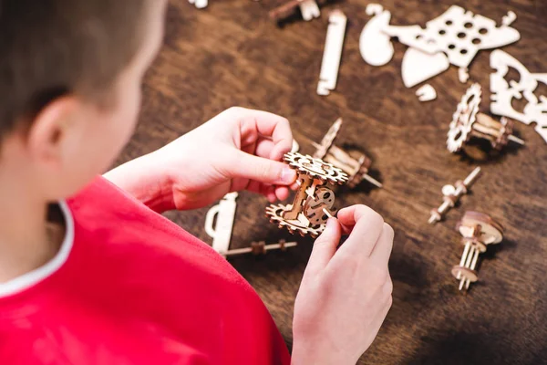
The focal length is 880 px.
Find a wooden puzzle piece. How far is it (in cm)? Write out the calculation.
Location: (332, 52)
Edge pixels: (325, 94), (339, 10)
Size in the image = √((339 - 325)² + (94 - 10)²) = 85 px
Physical size ≈ 7.3 cm
Distance = focal length · physical size / size in the image = 880 · 7.3 / 85 = 75.6 cm
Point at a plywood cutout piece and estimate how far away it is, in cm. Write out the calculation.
Location: (455, 35)
Edge pixels: (386, 33), (519, 35)
Size in the image = √((519 - 386)² + (35 - 33)²) = 133 px
Physical size ≈ 11.4 cm
Distance = focal length · physical size / size in the image = 880 · 11.4 / 133 = 75.4 cm
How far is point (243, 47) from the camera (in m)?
0.76
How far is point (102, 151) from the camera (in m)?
0.42
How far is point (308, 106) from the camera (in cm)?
72.8
